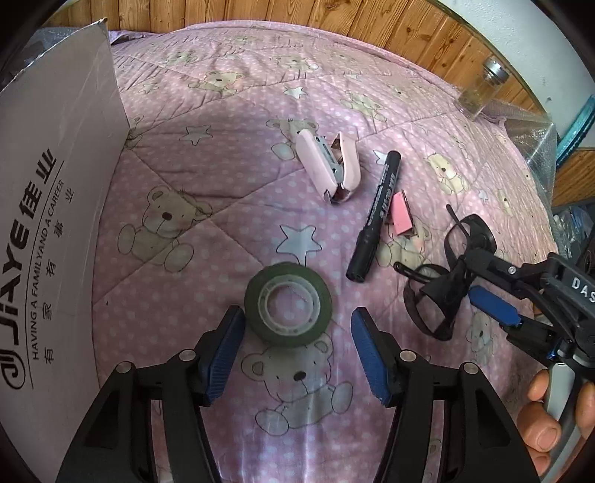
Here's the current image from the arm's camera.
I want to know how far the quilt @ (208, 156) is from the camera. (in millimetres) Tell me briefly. The quilt @ (208, 156) sits about 153 mm away.
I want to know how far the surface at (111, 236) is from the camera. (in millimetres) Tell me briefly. The surface at (111, 236) sits about 116 mm away.
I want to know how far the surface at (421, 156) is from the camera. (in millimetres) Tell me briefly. The surface at (421, 156) sits about 213 mm away.
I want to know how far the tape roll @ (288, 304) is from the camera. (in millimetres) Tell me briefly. The tape roll @ (288, 304) sits about 127 mm away.
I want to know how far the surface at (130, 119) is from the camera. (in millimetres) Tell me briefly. The surface at (130, 119) sits about 152 mm away.
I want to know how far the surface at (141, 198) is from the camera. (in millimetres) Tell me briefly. The surface at (141, 198) sits about 130 mm away.
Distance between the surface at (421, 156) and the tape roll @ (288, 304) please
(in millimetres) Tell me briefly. Approximately 216 mm.
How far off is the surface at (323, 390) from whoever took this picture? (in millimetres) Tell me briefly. The camera is 114 mm from the surface at (323, 390).
